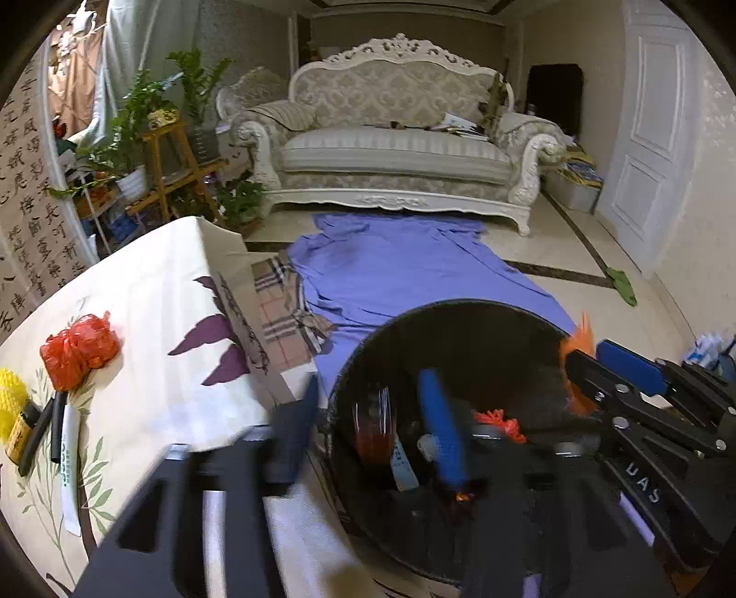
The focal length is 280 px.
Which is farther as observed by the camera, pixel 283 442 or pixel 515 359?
pixel 515 359

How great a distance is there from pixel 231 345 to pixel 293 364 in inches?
29.68

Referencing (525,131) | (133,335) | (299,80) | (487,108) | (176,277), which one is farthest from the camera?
(299,80)

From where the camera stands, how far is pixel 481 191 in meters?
1.351

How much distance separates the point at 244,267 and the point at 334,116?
1.747 meters

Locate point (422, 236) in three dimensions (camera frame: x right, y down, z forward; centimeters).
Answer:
(25.6, -37.3, 139.6)

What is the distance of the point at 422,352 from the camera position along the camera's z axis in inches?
11.48

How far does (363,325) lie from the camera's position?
992mm

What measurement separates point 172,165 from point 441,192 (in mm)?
1391

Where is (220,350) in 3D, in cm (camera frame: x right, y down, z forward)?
(-9.6, 2.6, 16.0)

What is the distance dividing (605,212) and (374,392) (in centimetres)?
259.6

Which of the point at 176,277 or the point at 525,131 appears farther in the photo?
the point at 525,131

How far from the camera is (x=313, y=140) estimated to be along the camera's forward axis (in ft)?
4.256

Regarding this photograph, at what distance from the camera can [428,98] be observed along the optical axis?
1503mm

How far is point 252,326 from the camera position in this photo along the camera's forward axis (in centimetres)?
40.9

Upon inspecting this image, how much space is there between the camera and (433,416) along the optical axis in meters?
0.087

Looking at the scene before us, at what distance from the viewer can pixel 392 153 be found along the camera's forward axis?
4.135 feet

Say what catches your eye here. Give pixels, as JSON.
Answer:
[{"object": "red plastic bag", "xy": [78, 350]}, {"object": "red blurred scrap", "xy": [375, 423]}, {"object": "small bottle", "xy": [23, 430]}]
